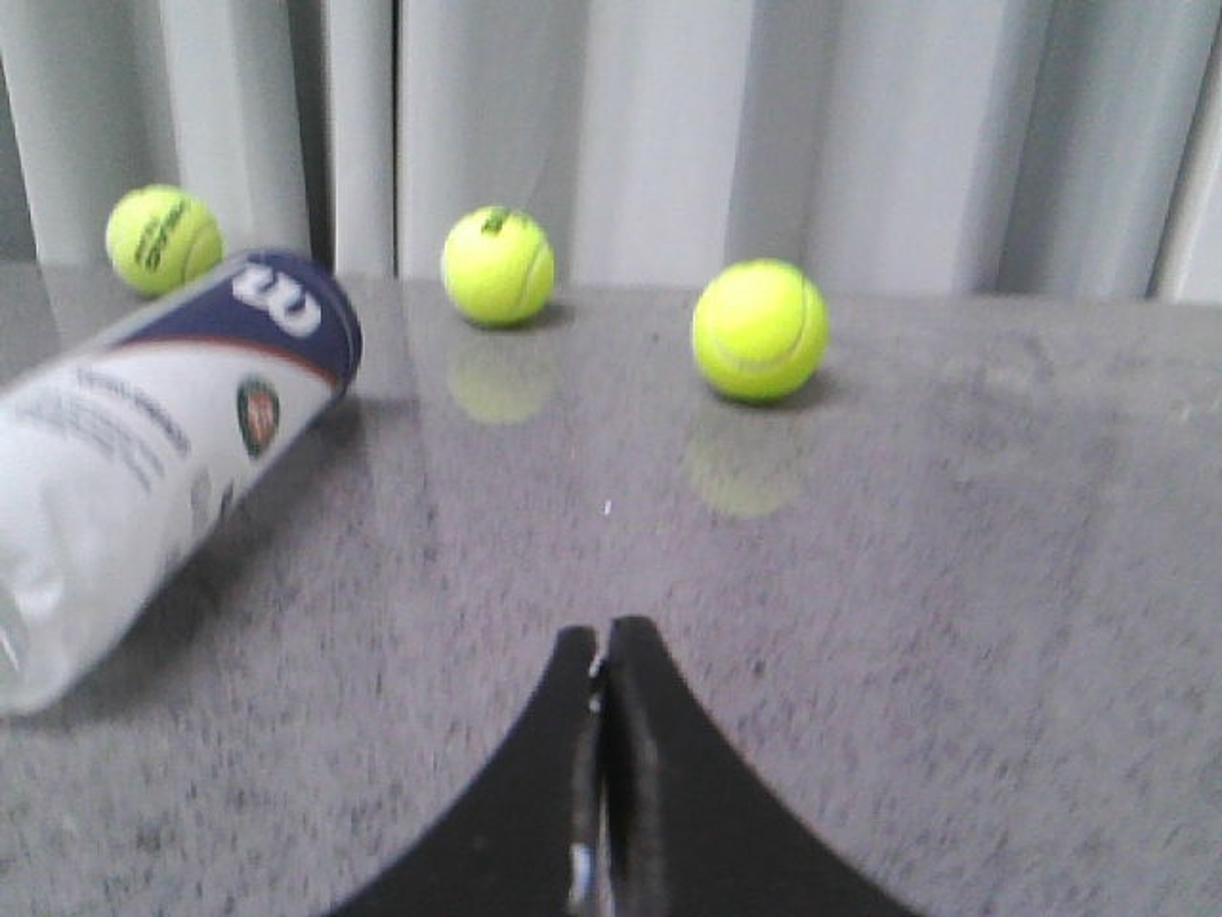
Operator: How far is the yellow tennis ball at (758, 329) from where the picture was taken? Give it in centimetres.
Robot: about 44.4 cm
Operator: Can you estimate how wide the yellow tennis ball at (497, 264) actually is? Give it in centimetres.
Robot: about 6.6 cm
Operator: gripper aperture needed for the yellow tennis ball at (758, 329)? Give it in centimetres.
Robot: about 6.5 cm
